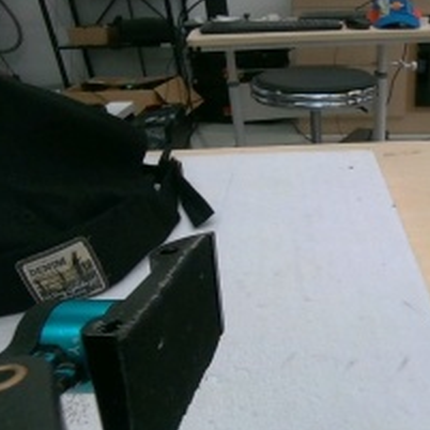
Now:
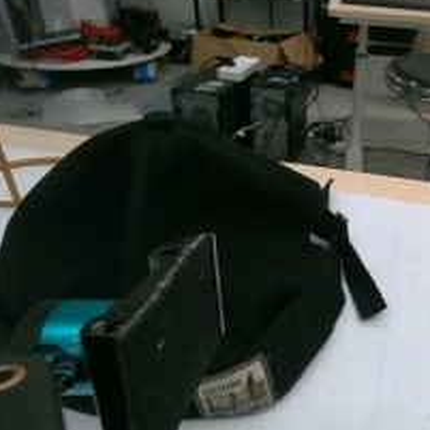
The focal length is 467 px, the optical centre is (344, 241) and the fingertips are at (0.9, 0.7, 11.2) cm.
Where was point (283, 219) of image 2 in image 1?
[108, 155]
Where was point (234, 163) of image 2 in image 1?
[41, 99]
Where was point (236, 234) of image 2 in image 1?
[56, 160]
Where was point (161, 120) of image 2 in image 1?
out of view
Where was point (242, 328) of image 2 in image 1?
[61, 220]
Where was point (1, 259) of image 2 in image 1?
out of view
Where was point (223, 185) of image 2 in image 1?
[37, 120]
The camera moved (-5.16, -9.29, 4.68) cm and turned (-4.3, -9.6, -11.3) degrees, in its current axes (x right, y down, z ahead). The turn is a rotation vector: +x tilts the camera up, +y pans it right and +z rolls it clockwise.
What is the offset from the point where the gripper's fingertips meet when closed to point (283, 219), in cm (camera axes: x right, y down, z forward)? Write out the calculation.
In image 1: (108, 155)
Lens distortion: small
Without the rotation = (108, 155) rotated by (4.3, 9.6, 11.3) degrees = (219, 90)
Shift in y = 90 − 219 = -129 px
Pixels from centre = 90 − 241 = -151 px
Depth = (focal length × move down − pixels from centre × move ahead) ÷ shift = (467 × (-9.29) − (-151) × 4.68) ÷ (-129) = (-4338.43 − (-706.68)) ÷ (-129) = -3631.75 ÷ (-129) = 28.2 cm
Right of the camera = (x − centre x) × depth ÷ focal length = (283 − 344) × 28.2 ÷ 467 = -3.7 cm
Down from the camera = (y − centre y) × depth ÷ focal length = (219 − 241) × 28.2 ÷ 467 = -1.3 cm
Offset = (right, down, depth) − fingertips = (-3.7, -1.3, 28.2) − (0.9, 0.7, 11.2) = (-4.6, -2.0, 17.0) cm
Would the fingertips close on that exact spot? no
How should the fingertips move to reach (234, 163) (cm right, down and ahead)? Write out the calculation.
In image 1: (41, 99)
Lens distortion: small
Without the rotation = (41, 99) rotated by (4.3, 9.6, 11.3) degrees = (169, 27)
Shift in y = 27 − 163 = -136 px
Pixels from centre = 27 − 241 = -214 px
Depth = (focal length × move down − pixels from centre × move ahead) ÷ shift = (467 × (-9.29) − (-214) × 4.68) ÷ (-136) = (-4338.43 − (-1001.52)) ÷ (-136) = -3336.91 ÷ (-136) = 24.5 cm
Right of the camera = (x − centre x) × depth ÷ focal length = (234 − 344) × 24.5 ÷ 467 = -5.8 cm
Down from the camera = (y − centre y) × depth ÷ focal length = (163 − 241) × 24.5 ÷ 467 = -4.1 cm
Offset = (right, down, depth) − fingertips = (-5.8, -4.1, 24.5) − (0.9, 0.7, 11.2) = (-6.7, -4.8, 13.3) cm
Would the fingertips close on that exact spot? no
